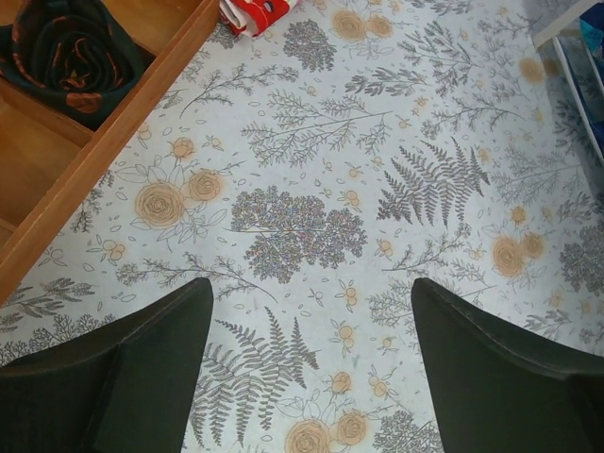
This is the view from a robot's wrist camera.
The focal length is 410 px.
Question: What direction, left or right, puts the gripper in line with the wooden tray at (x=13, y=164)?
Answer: Left

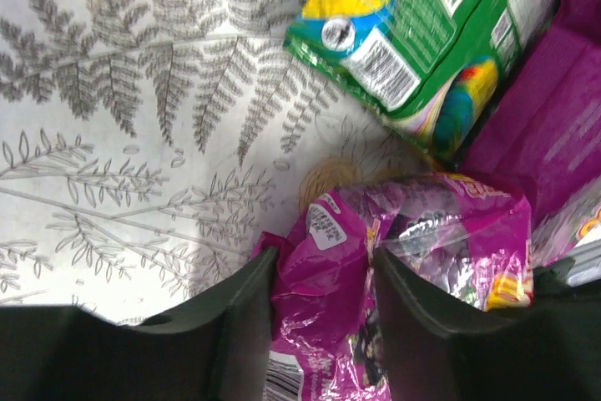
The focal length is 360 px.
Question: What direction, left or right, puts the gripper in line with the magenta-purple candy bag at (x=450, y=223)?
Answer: Right

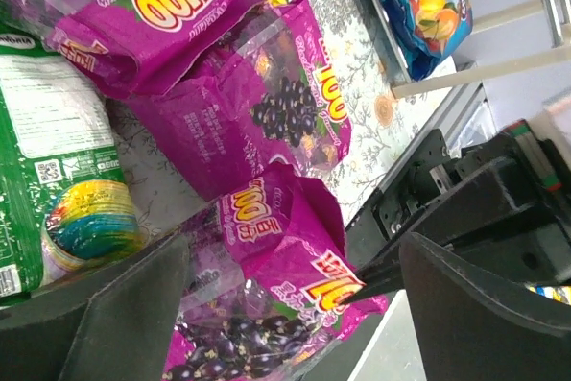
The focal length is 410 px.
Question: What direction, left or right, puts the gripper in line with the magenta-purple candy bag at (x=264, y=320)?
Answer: Left

